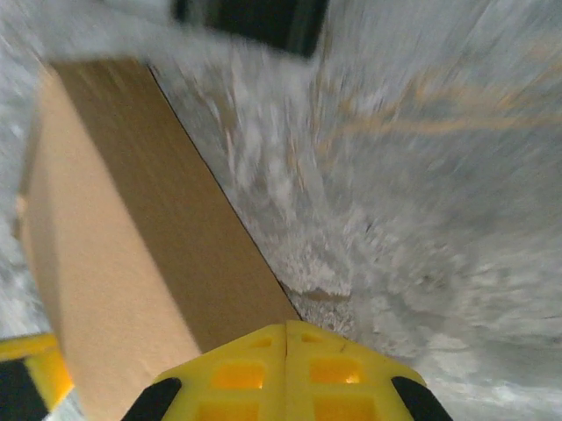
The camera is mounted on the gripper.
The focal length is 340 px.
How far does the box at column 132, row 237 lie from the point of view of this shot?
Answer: about 12.9 centimeters
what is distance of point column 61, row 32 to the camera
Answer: about 22.7 centimeters
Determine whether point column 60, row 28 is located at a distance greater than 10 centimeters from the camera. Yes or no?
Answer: yes
